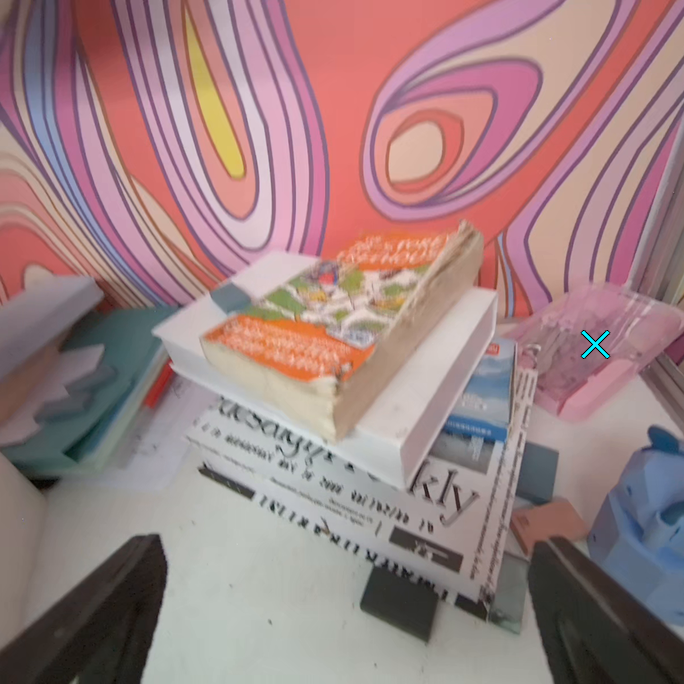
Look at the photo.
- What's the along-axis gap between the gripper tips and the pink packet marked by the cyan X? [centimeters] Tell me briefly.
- About 28.3 cm.
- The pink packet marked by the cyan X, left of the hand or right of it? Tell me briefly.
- The answer is right.
